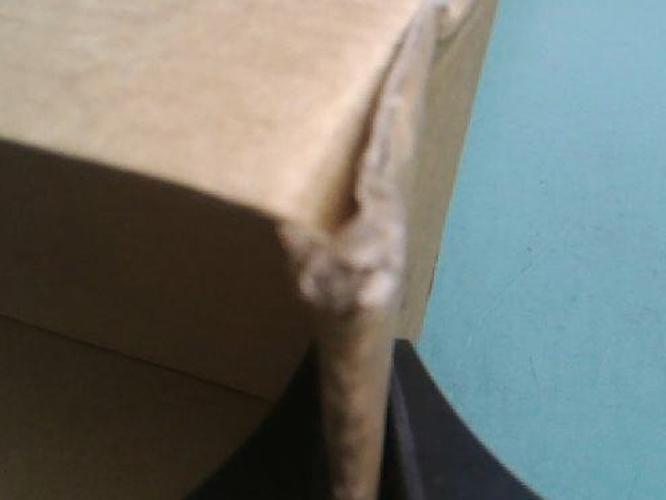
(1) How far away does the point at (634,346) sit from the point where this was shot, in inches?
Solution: Looks like 9.8 inches.
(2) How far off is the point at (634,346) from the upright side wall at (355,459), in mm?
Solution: Close to 191 millimetres.
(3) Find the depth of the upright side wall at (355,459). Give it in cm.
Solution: Its depth is about 9.3 centimetres.
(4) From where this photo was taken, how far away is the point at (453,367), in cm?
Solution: The depth is 24.5 centimetres.
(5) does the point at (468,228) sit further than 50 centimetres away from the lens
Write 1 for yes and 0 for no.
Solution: 0
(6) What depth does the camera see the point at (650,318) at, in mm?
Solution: It's about 256 millimetres away.
